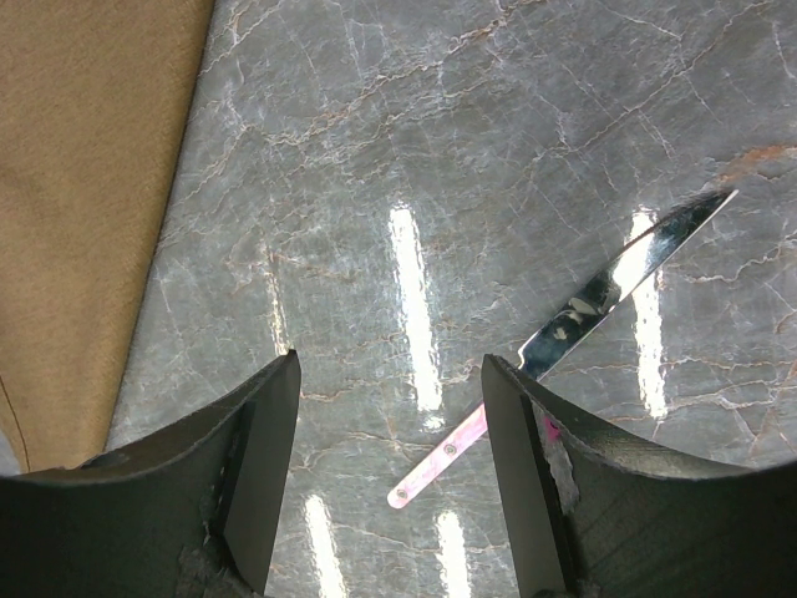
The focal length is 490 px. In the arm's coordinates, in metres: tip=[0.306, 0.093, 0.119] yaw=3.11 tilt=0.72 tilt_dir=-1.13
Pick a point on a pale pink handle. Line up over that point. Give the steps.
Pale pink handle: pixel (471, 429)
Spot straight below the gripper: (470, 294)
Gap right in the image ≈ 0.002 m
Gap up in the image ≈ -0.074 m
Image right, in the arm's axes = (cos(yaw), sin(yaw)) = (cos(3.11), sin(3.11)) = (-1.000, 0.032)
Image up, in the arm's axes = (-sin(yaw), cos(yaw)) = (-0.032, -1.000)
Move = gap right × image right + gap up × image up = 0.002 × (-1.000, 0.032) + (-0.074) × (-0.032, -1.000) = (0.000, 0.074) m
Target = tip + move = (0.306, 0.093) + (0.000, 0.074) = (0.306, 0.167) m
Distance to move = √(0.000² + 0.074²) = 0.074 m
Lined up to begin with (within 0.02 m)? 0.074 ≥ 0.02, so no
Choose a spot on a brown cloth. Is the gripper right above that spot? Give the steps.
Brown cloth: pixel (97, 74)
Spot straight below the gripper: (470, 294)
Gap right in the image ≈ -0.230 m
Gap up in the image ≈ 0.121 m
Image right, in the arm's axes = (cos(yaw), sin(yaw)) = (cos(3.11), sin(3.11)) = (-1.000, 0.032)
Image up, in the arm's axes = (-sin(yaw), cos(yaw)) = (-0.032, -1.000)
Move = gap right × image right + gap up × image up = -0.230 × (-1.000, 0.032) + 0.121 × (-0.032, -1.000) = (0.226, -0.128) m
Target = tip + move = (0.306, 0.093) + (0.226, -0.128) = (0.532, -0.035) m
Distance to move = √(0.226² + (-0.128)²) = 0.260 m
Lined up (within 0.02 m)? 0.260 ≥ 0.02, so no
